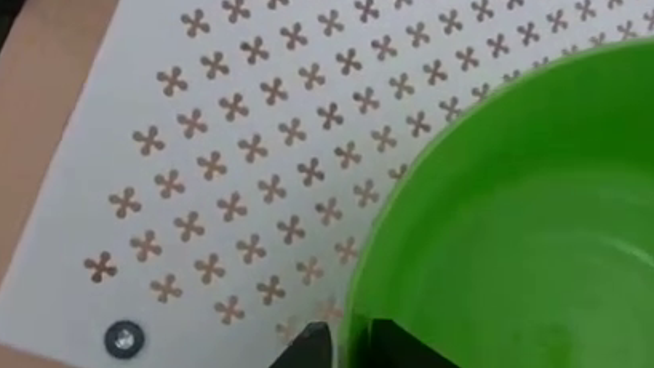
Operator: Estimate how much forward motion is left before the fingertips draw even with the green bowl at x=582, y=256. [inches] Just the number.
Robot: 1.0
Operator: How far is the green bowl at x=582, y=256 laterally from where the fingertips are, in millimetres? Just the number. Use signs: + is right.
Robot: 62
